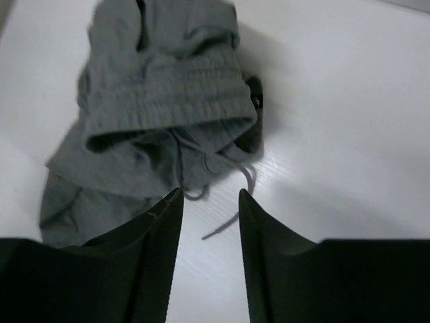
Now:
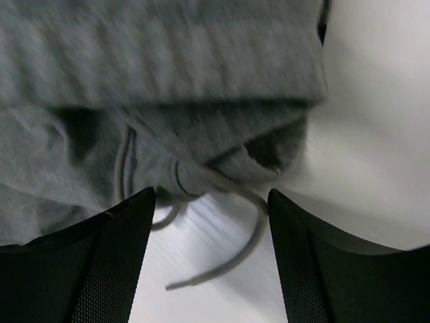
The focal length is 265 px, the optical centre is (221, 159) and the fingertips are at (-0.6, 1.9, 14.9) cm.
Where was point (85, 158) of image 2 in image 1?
[158, 167]
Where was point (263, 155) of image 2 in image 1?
[243, 146]
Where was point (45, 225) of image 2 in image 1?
[132, 211]
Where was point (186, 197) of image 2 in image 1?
[212, 175]
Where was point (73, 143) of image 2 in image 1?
[152, 160]
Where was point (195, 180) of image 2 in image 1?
[216, 165]
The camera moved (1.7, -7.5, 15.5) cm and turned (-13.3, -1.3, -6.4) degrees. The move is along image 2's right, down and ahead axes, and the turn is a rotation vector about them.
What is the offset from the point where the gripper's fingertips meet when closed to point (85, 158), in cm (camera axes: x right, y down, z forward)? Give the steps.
In image 1: (158, 167)
Lens distortion: small
With the camera's turn undone = (158, 167) rotated by (13.3, 1.3, 6.4) degrees = (166, 98)
Parallax in x = 166 - 85 = 81 px
Pixels from centre = 166 - 221 = -55 px
Depth = (focal length × move right - pixels from centre × move ahead) / parallax = (265 × 1.7 - (-55) × 15.5) / 81 = (450.5 - (-852.5)) / 81 = 1303 / 81 = 16.1 cm
Right of the camera = (x - centre x) × depth / focal length = (85 - 221) × 16.1 / 265 = -8.3 cm
Down from the camera = (y - centre y) × depth / focal length = (158 - 159) × 16.1 / 265 = -0.1 cm
Offset = (right, down, depth) - fingertips = (-8.3, -0.1, 16.1) - (-0.6, 1.9, 14.9) = (-7.7, -2.0, 1.2) cm
Between the fingers? no
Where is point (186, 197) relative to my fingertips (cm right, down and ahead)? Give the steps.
In image 1: (212, 175)
Lens distortion: small
With the camera's turn undone = (212, 175) rotated by (13.3, 1.3, 6.4) degrees = (220, 112)
Parallax in y = 112 - 197 = -85 px
Pixels from centre = 112 - 159 = -47 px
Depth = (focal length × move down - pixels from centre × move ahead) / parallax = (265 × (-7.5) - (-47) × 15.5) / (-85) = (-1987.5 - (-728.5)) / (-85) = -1259 / (-85) = 14.8 cm
Right of the camera = (x - centre x) × depth / focal length = (186 - 221) × 14.8 / 265 = -2.0 cm
Down from the camera = (y - centre y) × depth / focal length = (197 - 159) × 14.8 / 265 = 2.1 cm
Offset = (right, down, depth) - fingertips = (-2.0, 2.1, 14.8) - (-0.6, 1.9, 14.9) = (-1.4, 0.2, -0.1) cm
Between the fingers? yes
